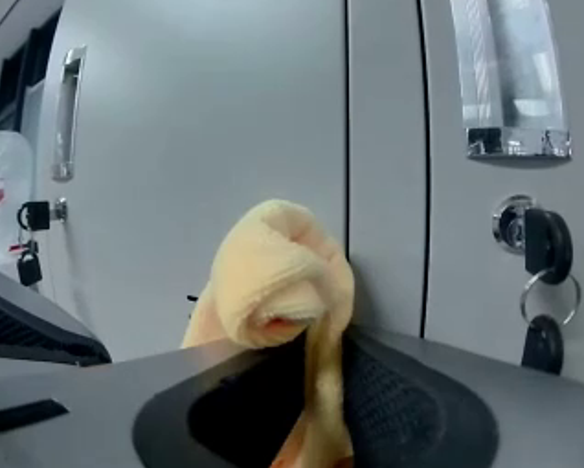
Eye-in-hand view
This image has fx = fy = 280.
From the look of it, the spot at pixel column 239, row 188 is 4.9 in from the camera.
The spot at pixel column 454, row 320 lies at a distance from the spot at pixel column 371, row 131 of about 3.1 in.
The distance from the camera to the spot at pixel column 461, row 89 is 3.2 in.
